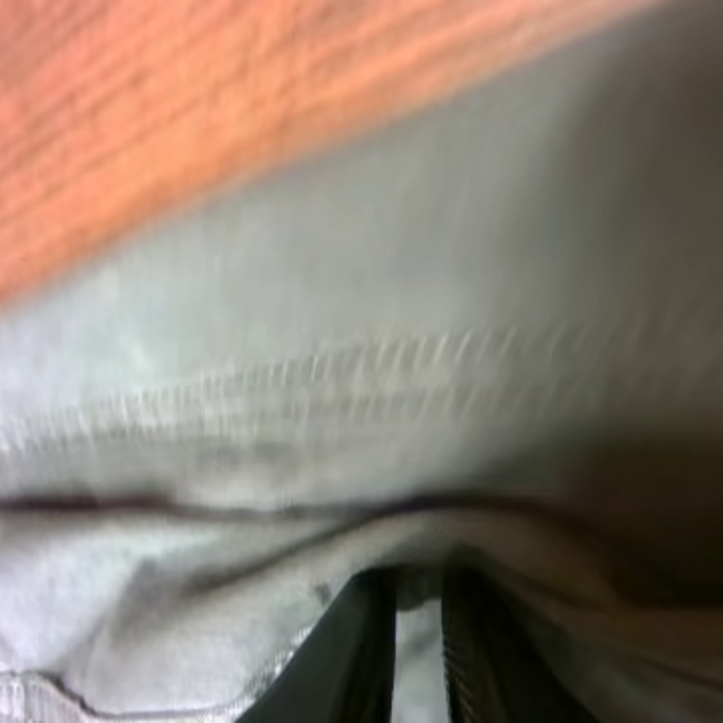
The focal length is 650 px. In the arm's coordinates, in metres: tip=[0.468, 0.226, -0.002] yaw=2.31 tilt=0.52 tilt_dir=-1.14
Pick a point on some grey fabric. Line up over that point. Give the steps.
Grey fabric: pixel (282, 442)
Going straight down, the gripper lands at: (427, 586)
Error right in the picture: about -0.030 m
Error up in the picture: about 0.015 m
Picture right, in the arm's axes = (cos(yaw), sin(yaw)) = (cos(2.31), sin(2.31)) = (-0.674, 0.739)
Picture up, in the arm's axes = (-sin(yaw), cos(yaw)) = (-0.739, -0.674)
Move = error right * picture right + error up * picture up = -0.030 * (-0.674, 0.739) + 0.015 * (-0.739, -0.674) = (0.009, -0.032) m
New position = tip + move = (0.468, 0.226) + (0.009, -0.032) = (0.477, 0.194) m
Distance to move = sqrt(0.009^2 + (-0.032)^2) = 0.033 m
Lined up already (within 0.02 m)? 0.033 >= 0.02, so no
